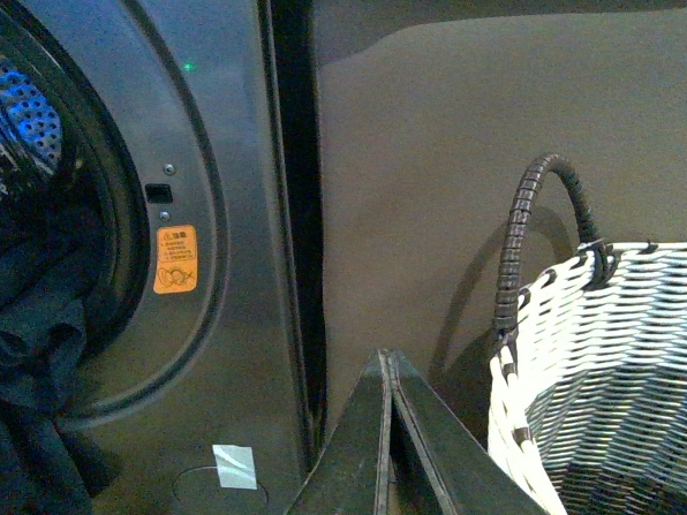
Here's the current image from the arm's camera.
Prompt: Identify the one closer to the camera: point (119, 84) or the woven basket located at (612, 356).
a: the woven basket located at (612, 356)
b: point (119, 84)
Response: b: point (119, 84)

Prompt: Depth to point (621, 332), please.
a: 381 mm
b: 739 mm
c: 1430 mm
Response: a: 381 mm

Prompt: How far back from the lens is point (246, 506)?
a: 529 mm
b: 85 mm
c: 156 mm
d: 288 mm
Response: a: 529 mm

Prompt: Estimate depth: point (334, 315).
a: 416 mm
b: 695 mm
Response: a: 416 mm

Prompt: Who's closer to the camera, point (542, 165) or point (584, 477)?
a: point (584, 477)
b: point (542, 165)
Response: b: point (542, 165)

